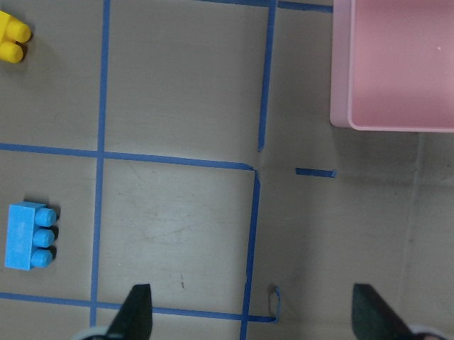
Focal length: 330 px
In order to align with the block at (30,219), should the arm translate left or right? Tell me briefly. Left.
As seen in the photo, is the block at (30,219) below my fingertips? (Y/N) N.
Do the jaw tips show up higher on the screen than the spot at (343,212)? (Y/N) N.
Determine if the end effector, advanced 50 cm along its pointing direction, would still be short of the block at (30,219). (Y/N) N
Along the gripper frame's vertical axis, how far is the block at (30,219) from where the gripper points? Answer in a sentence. It's 4.8 cm down.
